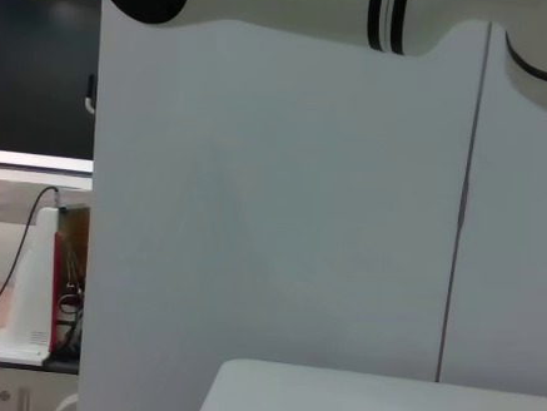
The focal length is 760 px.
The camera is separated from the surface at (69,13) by 213 inches.
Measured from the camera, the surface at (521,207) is 30 inches away.
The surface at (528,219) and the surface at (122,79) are 17 inches apart.
